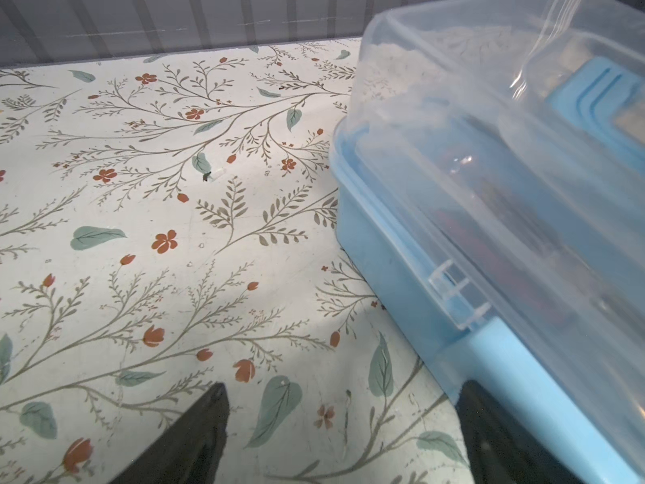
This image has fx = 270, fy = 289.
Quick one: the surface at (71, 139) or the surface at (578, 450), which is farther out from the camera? The surface at (71, 139)
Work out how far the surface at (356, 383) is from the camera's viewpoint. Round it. 15 cm
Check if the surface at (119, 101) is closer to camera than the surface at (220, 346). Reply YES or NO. NO
